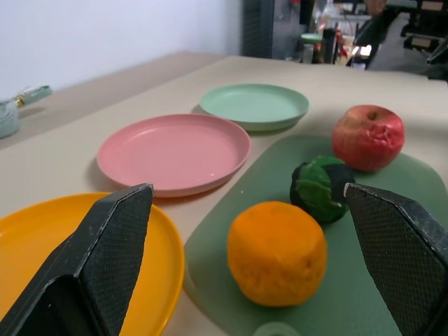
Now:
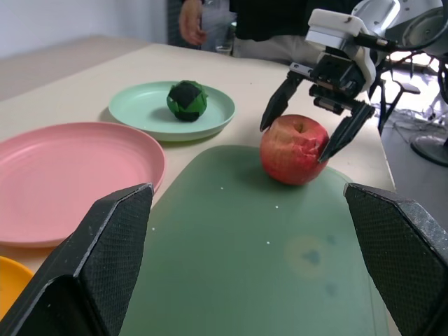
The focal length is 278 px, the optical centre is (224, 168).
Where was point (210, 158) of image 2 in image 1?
[288, 144]
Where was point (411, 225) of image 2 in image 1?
on the gripper
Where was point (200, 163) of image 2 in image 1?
[279, 147]
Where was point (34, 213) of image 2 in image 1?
[151, 176]
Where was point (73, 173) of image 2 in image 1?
[176, 151]
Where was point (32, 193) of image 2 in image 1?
[148, 164]
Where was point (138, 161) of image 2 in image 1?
[227, 144]
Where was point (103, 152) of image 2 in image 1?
[198, 137]
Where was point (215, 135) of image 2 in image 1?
[292, 126]
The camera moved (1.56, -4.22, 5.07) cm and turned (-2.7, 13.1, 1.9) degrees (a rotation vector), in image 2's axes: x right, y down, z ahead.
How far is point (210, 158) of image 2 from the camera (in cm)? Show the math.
In image 1: (288, 144)
Lens distortion: small
Corrected for the turn = (288, 144) rotated by (2.7, -13.1, -1.9) degrees = (222, 130)
Parallax in y = 130 - 158 = -28 px
Pixels from centre = 130 - 168 = -38 px
Depth = (focal length * move down - pixels from centre * move ahead) / parallax = (278 * (-4.22) - (-38) * 5.07) / (-28) = (-1173.16 - (-192.66)) / (-28) = -980.5 / (-28) = 35.0 cm
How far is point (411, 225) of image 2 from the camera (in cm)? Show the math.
In image 1: it moves with the camera, so can't triangulate
Depth ≈ 6.7 cm
